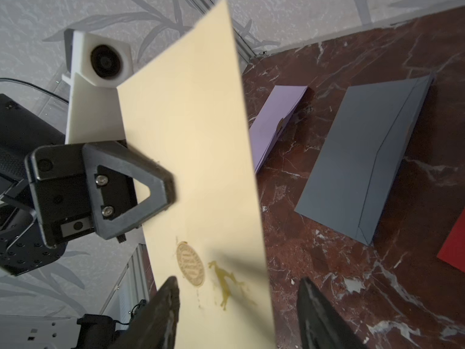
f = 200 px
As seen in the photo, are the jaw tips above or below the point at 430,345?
above

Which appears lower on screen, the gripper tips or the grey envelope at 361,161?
the gripper tips

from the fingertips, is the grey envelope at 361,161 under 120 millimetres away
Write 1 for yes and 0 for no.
0

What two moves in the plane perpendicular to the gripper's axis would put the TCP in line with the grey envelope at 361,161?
right by 172 millimetres, down by 31 millimetres

